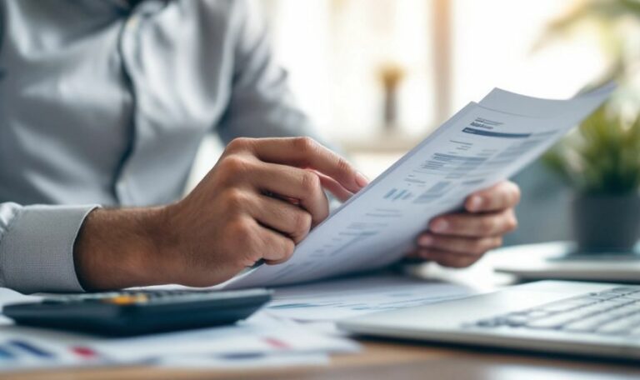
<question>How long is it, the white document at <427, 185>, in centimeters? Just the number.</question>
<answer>29.0</answer>
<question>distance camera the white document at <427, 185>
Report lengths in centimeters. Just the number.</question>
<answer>80.1</answer>
